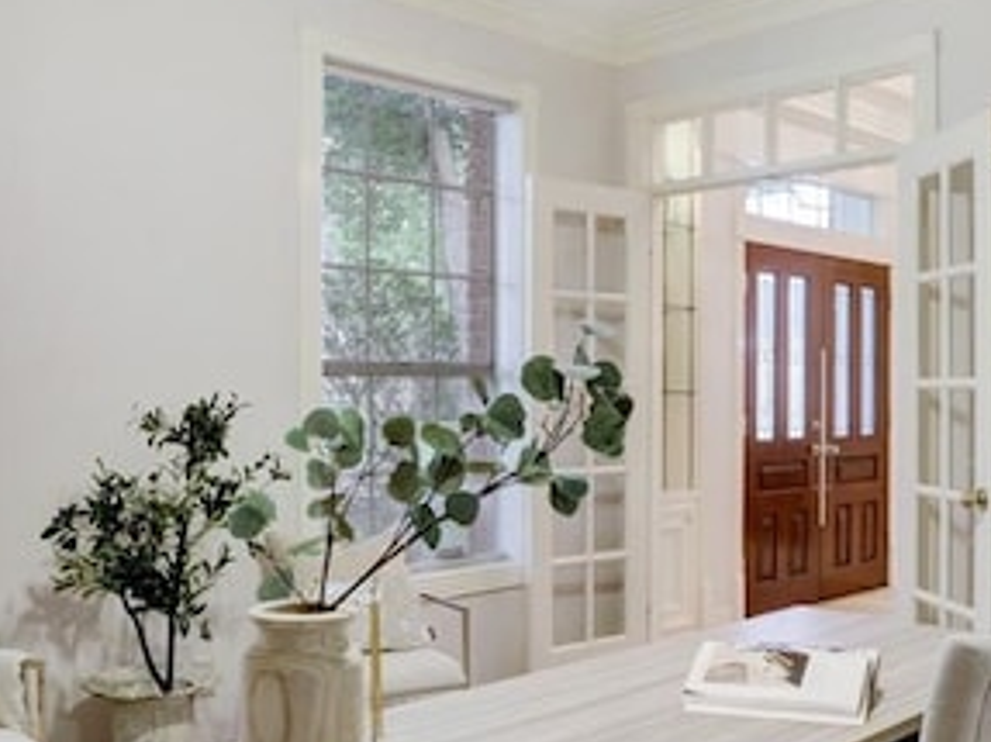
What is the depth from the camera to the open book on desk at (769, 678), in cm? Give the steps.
Edges: (686, 677), (877, 687)
Physical size across the view ≈ 30.7 cm
Apparent size = √((877 - 686)² + (687 - 677)²) = 191 px
Focal length ≈ 1150 px
Depth = focal length · physical size / apparent size = 1150 · 30.7 / 191 = 184.8 cm
